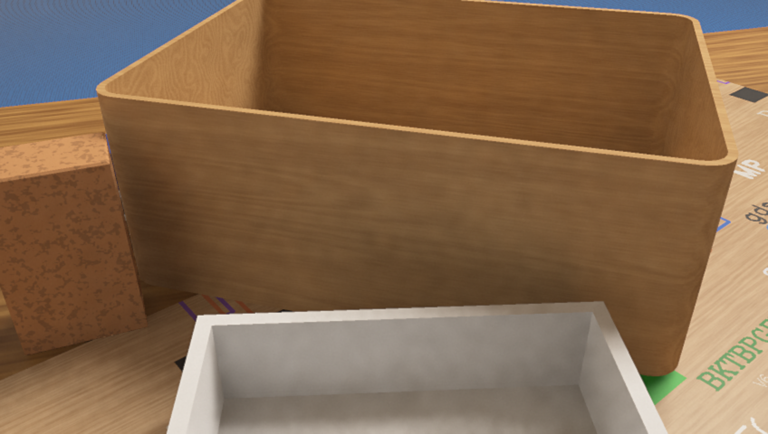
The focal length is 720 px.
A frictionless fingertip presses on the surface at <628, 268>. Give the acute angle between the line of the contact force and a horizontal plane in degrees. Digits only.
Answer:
0
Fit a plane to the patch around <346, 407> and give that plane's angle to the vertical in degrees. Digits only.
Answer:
90
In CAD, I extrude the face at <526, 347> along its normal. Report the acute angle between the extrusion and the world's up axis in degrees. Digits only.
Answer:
90
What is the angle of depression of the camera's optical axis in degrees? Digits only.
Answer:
32
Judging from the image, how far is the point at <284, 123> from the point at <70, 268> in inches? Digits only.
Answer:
3.6
